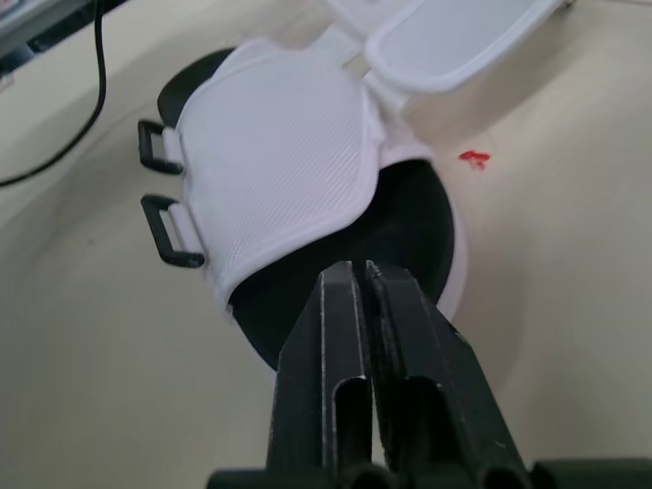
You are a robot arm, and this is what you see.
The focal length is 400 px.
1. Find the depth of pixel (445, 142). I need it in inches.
Looks like 7.0 in.
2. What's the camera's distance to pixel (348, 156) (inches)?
About 5.0 in from the camera.
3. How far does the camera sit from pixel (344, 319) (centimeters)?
It's 6.9 cm away.
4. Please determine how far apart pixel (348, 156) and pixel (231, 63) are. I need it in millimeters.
77 mm
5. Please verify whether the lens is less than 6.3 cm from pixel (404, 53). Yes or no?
No
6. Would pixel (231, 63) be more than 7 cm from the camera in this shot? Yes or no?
Yes
